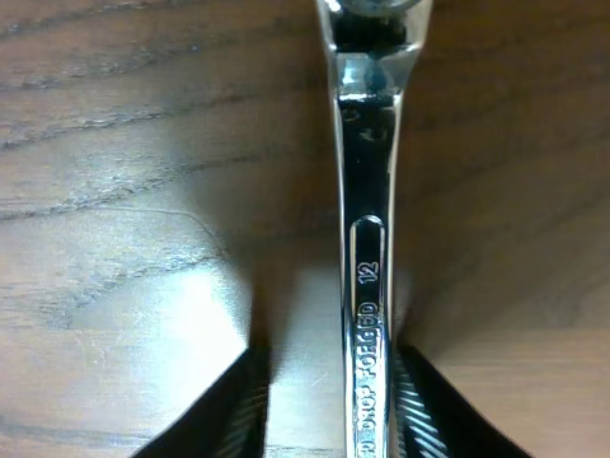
**Question:** How far from the camera would you say the spot at [135, 311] is?
**Answer:** 4 inches

**Question:** farther from camera: the spot at [309, 389] than the spot at [453, 122]?
**Answer:** yes

**Question:** Guess how far the spot at [369, 258] is from the lens.
**Answer:** 3 inches

